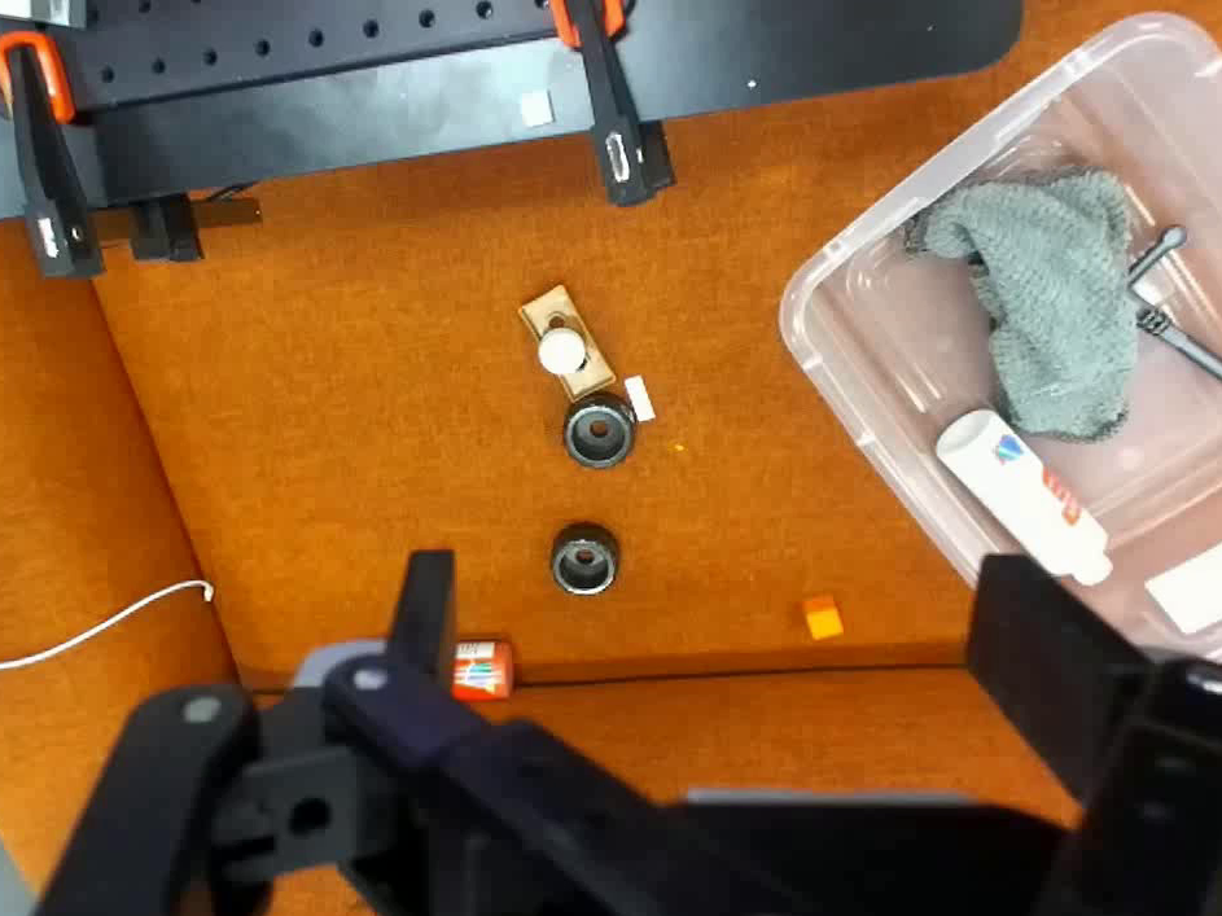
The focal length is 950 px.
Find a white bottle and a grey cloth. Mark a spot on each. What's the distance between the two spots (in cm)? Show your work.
White bottle: at (1015, 491), depth ~ 71.7 cm
Grey cloth: at (1050, 297), depth ~ 65.5 cm
Offset across the image ~ 13.6 cm
Depth offset = 71.7 - 65.5 = 6.2 cm
Distance = sqrt(offset across the image**2 + depth offset**2) = sqrt(13.6**2 + 6.2**2) = 14.9 cm
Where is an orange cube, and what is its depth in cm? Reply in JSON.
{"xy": [820, 619], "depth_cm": 83.0}
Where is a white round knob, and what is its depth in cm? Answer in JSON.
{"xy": [564, 351], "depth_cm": 74.3}
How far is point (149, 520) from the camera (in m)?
0.86
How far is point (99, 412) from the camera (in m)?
0.82
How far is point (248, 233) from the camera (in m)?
0.78
